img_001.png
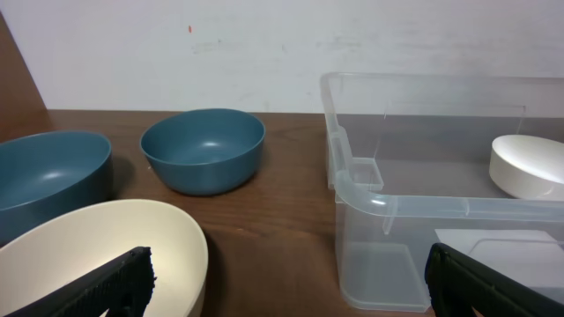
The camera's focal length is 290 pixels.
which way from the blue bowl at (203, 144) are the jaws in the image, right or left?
right

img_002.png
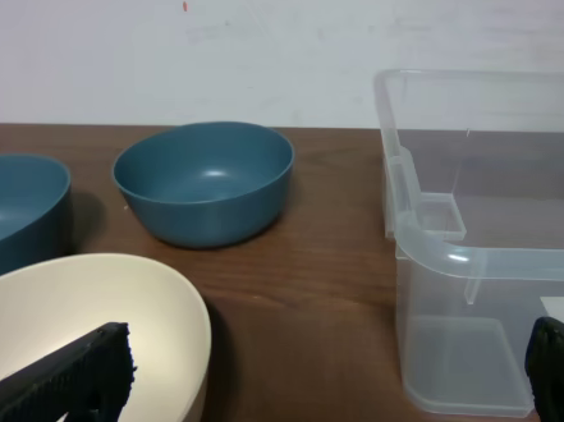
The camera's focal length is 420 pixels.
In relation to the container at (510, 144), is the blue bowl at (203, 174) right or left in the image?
left

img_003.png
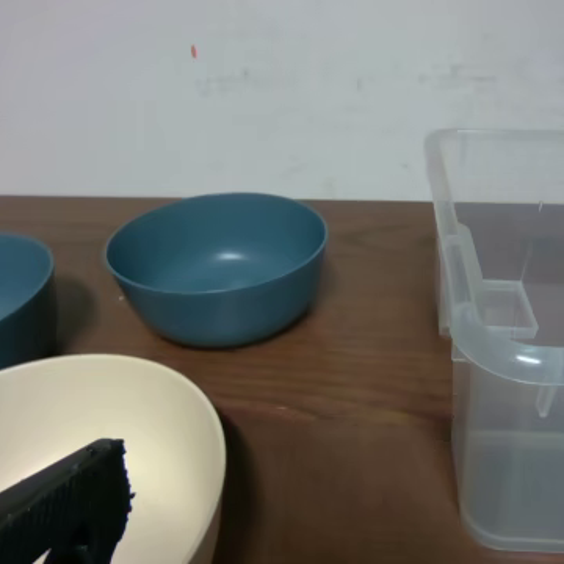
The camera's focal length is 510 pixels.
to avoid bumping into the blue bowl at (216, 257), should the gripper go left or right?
right

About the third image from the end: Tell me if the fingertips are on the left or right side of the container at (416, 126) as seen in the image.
left

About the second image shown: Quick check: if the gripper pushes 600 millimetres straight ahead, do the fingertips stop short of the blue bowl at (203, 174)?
Nope.

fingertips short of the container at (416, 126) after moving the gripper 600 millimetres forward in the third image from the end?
Nope.

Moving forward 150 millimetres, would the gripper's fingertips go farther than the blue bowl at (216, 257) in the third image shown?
Nope.

